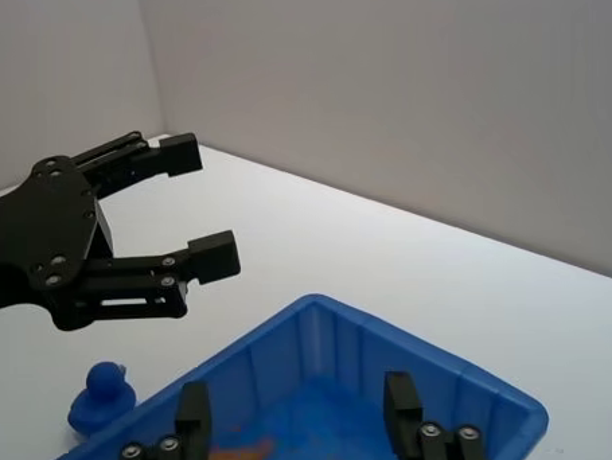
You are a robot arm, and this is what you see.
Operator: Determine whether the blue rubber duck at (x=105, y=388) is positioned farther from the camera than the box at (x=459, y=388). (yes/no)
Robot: yes
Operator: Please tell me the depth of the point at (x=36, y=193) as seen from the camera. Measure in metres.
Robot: 0.229
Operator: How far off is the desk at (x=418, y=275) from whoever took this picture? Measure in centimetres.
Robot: 52.7
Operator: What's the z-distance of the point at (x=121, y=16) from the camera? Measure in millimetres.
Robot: 837
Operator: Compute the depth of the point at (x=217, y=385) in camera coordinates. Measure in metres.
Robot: 0.331
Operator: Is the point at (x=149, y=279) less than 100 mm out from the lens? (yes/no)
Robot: no
